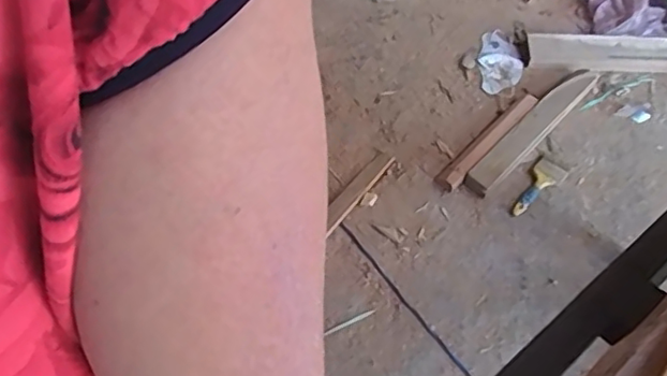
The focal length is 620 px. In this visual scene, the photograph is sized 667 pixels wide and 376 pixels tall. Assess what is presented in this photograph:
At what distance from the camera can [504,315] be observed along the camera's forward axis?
4.174 ft

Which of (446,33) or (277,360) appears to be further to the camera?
(446,33)

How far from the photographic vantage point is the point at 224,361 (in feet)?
0.601

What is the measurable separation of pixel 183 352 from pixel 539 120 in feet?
4.904

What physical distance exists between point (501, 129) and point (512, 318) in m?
0.515

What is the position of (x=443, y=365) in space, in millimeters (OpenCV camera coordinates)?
(216, 349, 1215)

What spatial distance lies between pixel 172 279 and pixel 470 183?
135.1 centimetres

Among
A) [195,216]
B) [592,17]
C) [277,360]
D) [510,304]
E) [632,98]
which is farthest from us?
[592,17]

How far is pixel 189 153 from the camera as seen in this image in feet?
0.500

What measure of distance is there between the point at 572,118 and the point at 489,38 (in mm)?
361

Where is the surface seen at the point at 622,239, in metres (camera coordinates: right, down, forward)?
(0.646, 0.114, 1.381)

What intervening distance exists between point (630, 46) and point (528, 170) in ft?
1.823

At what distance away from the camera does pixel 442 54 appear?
5.784ft

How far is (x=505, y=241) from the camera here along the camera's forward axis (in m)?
1.386

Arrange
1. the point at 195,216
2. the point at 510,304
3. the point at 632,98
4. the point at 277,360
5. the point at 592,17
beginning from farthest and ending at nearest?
1. the point at 592,17
2. the point at 632,98
3. the point at 510,304
4. the point at 277,360
5. the point at 195,216

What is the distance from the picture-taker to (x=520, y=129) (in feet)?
5.063

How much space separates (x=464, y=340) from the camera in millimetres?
1245

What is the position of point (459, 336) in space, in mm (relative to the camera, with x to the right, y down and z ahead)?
(255, 300, 1249)

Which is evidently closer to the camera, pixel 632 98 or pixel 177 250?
pixel 177 250

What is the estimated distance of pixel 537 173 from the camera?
1.486m

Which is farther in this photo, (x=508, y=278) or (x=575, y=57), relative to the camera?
(x=575, y=57)

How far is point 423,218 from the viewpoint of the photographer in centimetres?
143.2

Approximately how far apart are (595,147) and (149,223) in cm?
156.3
